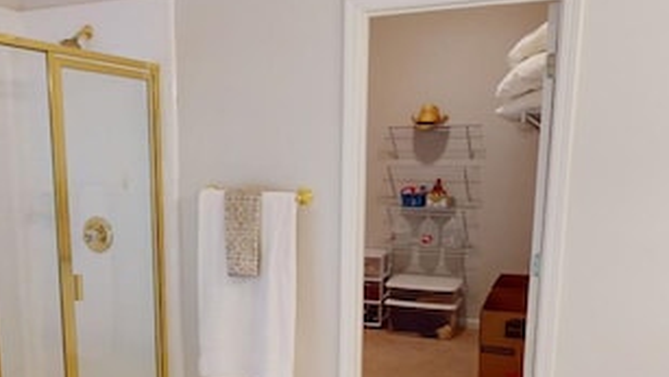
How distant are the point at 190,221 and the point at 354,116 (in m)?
0.84

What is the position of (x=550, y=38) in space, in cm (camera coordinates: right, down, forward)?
(72, -50, 234)

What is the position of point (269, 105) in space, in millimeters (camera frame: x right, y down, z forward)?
(-267, -320, 2604)

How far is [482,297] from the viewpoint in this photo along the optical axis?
5239 mm

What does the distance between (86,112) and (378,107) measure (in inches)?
128

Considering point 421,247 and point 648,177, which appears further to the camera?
point 421,247

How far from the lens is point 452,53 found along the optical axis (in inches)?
206

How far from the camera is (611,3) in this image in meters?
2.20

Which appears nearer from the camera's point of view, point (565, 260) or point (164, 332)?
point (565, 260)

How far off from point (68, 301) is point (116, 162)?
61 centimetres

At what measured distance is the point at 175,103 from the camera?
2.73 meters

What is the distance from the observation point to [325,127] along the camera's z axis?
2.54 metres

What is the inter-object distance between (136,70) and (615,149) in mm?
1809

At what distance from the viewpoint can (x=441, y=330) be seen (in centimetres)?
497

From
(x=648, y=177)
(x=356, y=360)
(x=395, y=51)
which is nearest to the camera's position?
(x=648, y=177)

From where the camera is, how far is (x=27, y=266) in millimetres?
2354

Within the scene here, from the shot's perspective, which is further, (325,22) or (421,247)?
(421,247)

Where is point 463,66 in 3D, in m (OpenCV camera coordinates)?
(0.96, -0.91, 5.21)

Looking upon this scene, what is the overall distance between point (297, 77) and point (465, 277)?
10.5 feet

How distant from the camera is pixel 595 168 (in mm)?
2234

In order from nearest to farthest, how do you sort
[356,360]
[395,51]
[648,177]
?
[648,177]
[356,360]
[395,51]

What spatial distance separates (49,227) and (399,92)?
138 inches

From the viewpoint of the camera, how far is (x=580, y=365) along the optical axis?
2287 mm
